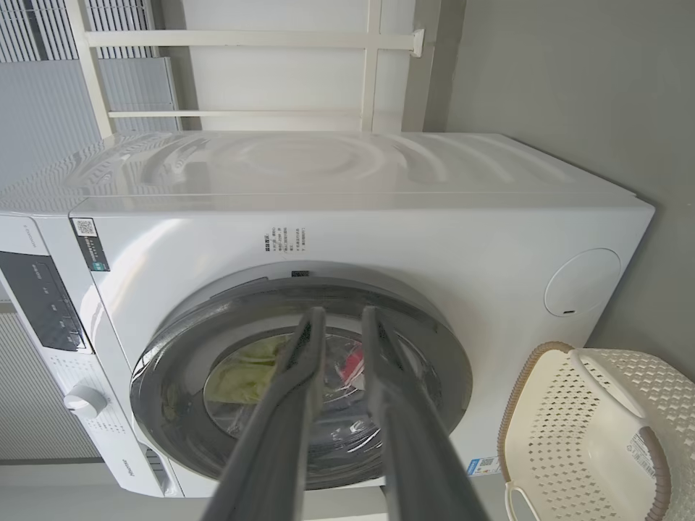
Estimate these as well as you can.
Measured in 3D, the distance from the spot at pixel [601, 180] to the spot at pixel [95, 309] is 688 millimetres.
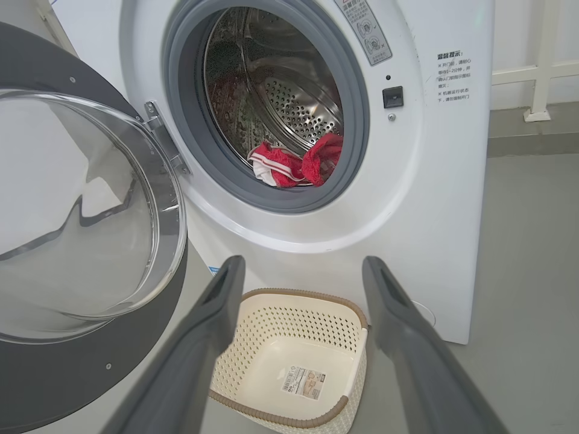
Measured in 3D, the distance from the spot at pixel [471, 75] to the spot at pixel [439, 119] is 47 millimetres.
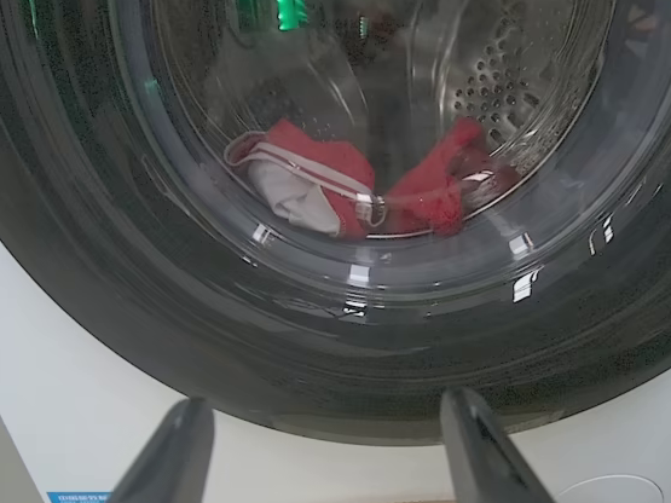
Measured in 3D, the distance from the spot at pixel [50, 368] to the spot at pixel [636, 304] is 369 millimetres.
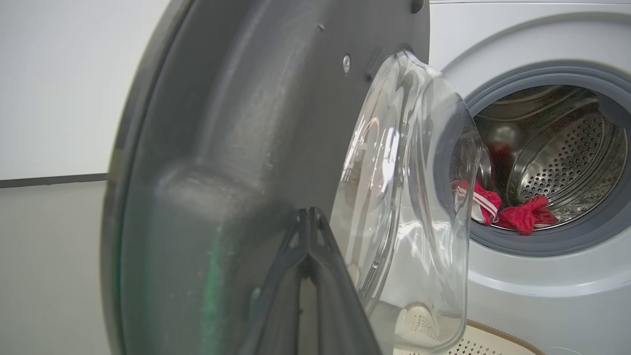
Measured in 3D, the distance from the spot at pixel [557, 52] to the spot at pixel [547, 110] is 305 millimetres.
